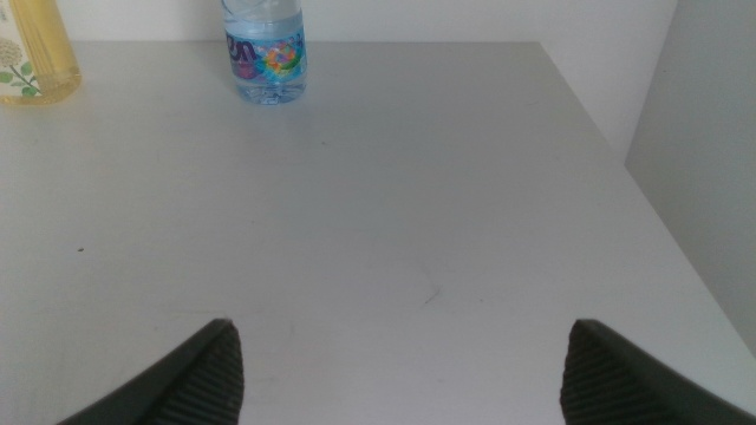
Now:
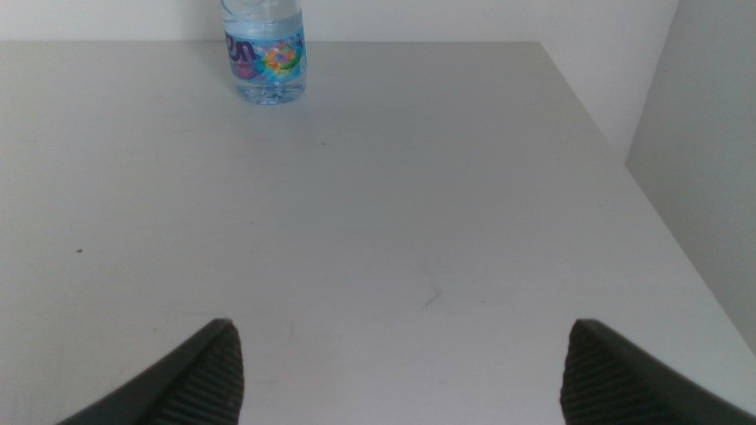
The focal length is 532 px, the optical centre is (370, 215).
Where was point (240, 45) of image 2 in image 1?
[240, 45]
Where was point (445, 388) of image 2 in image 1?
[445, 387]
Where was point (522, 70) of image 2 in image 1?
[522, 70]
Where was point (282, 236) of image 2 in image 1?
[283, 235]
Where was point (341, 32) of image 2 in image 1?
[342, 32]
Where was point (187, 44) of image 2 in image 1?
[187, 44]
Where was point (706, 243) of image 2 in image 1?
[706, 243]
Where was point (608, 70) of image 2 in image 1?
[608, 70]
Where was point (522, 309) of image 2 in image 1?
[522, 309]
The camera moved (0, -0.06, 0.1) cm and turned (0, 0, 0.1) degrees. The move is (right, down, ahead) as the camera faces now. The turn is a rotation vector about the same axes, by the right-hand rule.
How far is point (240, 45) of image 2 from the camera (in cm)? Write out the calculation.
Match in image 1: (240, 45)
Lens distortion: small
Without the rotation = (240, 45) rotated by (0, 0, -0.1) degrees = (240, 45)
Shift in x = 240 − 240 = 0 px, too small to triangulate
Estimated depth ≈ 44.6 cm
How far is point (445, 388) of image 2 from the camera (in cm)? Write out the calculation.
Match in image 1: (445, 387)
Lens distortion: small
Without the rotation = (445, 387) rotated by (0, 0, -0.1) degrees = (445, 387)
Shift in y = 387 − 388 = -1 px, too small to triangulate
Estimated depth ≈ 25.2 cm
